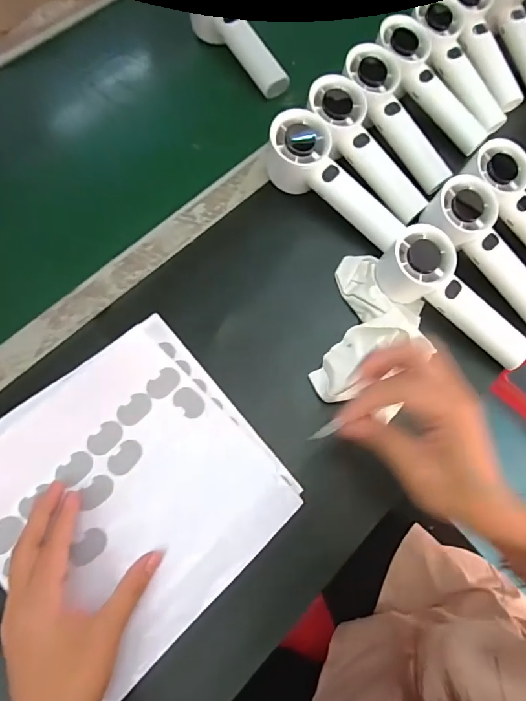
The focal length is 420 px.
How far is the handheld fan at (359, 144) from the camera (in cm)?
42.7
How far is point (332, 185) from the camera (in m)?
0.386
